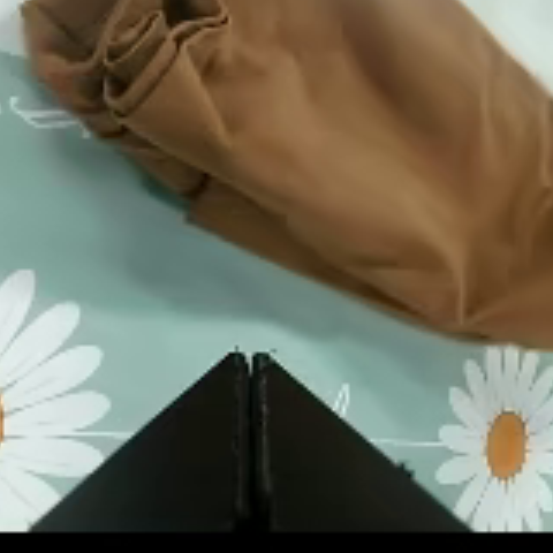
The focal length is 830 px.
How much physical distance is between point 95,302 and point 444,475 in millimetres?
225

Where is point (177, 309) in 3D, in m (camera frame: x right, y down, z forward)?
(-0.041, 0.014, 0.342)

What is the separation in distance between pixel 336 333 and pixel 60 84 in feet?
0.572

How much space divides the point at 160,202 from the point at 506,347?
0.241m

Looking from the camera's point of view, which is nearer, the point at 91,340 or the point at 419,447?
the point at 91,340

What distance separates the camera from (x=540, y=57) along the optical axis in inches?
19.90

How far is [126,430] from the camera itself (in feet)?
1.071

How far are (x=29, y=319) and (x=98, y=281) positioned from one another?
0.031m

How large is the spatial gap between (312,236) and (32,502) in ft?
0.502

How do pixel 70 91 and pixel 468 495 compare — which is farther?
pixel 468 495

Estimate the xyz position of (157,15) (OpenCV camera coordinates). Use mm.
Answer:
(-46, -100, 315)

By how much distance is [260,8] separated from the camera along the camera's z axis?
1.176 feet

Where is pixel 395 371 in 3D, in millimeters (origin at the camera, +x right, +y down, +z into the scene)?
(60, 48, 423)

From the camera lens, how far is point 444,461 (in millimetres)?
446

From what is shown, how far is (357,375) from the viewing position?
1.333 ft

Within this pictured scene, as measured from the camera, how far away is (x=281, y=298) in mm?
377

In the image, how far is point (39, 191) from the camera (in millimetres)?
305

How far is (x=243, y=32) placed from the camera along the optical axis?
350 millimetres

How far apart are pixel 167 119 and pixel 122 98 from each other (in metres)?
0.018

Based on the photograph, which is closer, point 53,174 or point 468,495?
point 53,174

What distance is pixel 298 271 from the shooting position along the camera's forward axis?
0.381 m
